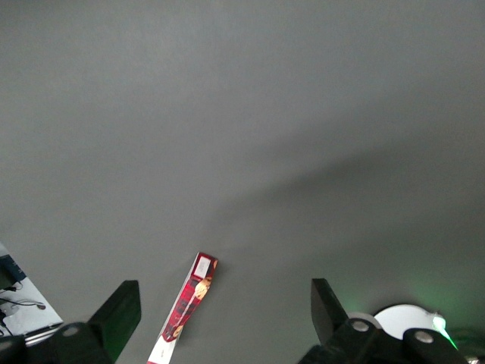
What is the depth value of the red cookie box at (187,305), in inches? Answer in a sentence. The red cookie box at (187,305) appears at a camera distance of 20.3 inches.
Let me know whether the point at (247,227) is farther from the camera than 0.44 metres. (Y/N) Y
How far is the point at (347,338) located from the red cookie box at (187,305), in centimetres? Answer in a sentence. The distance separating the point at (347,338) and the red cookie box at (187,305) is roughly 47.0 centimetres.
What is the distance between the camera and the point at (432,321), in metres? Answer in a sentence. In camera coordinates, the point at (432,321) has a depth of 0.613 metres.
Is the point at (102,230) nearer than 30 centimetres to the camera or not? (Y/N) N
